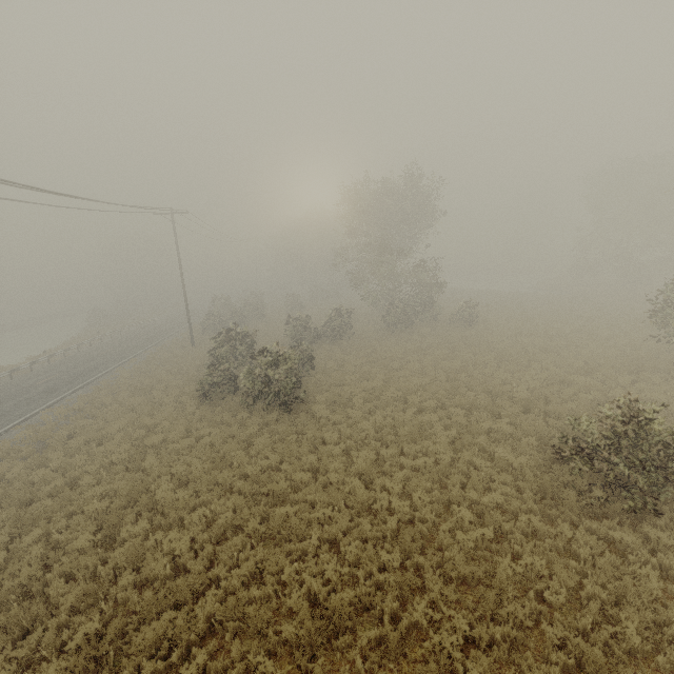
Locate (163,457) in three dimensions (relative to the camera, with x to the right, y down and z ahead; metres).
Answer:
(-6.68, 4.65, 13.00)

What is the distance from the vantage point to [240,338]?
75.0 feet

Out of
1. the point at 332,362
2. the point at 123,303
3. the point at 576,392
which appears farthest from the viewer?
the point at 123,303

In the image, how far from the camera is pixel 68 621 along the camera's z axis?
7.38 metres

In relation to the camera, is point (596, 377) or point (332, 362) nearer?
point (596, 377)

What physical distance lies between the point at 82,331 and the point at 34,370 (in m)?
20.4

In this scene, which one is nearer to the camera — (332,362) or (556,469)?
(556,469)

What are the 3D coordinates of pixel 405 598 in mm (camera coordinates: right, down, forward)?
(1481, 5618, 7234)

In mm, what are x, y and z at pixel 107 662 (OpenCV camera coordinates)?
(-4418, 6287, 6500)

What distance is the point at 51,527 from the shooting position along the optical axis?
988cm

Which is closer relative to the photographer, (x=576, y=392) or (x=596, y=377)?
(x=576, y=392)

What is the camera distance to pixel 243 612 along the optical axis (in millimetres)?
7238

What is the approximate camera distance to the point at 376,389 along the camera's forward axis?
17.1 metres

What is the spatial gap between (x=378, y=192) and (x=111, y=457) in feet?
94.7

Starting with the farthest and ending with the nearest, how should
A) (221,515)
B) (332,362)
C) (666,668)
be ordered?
(332,362) > (221,515) > (666,668)

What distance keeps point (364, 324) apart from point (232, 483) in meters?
23.4

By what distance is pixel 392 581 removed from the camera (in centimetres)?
735

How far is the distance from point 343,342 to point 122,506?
60.5 ft

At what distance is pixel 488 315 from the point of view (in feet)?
107
